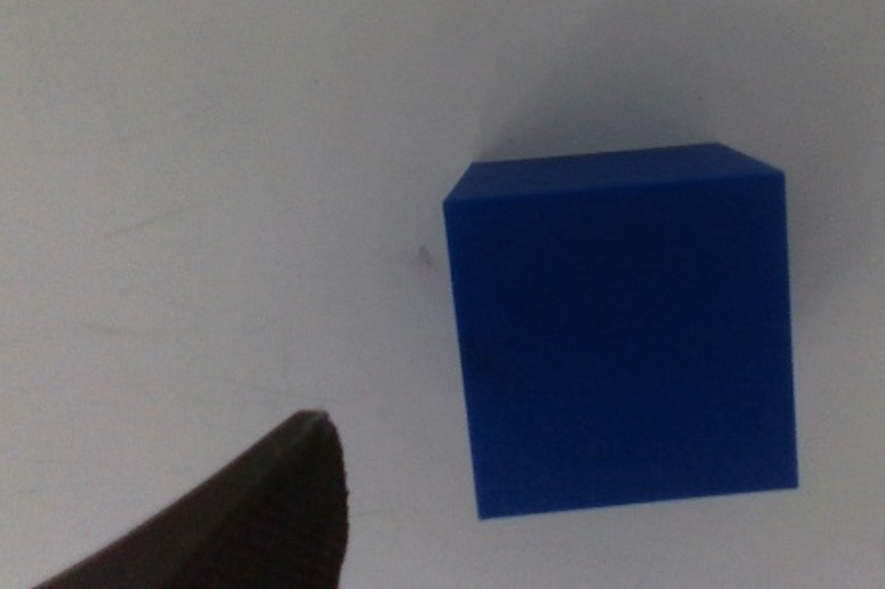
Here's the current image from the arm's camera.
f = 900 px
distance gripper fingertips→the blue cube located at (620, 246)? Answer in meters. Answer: 0.03 metres.
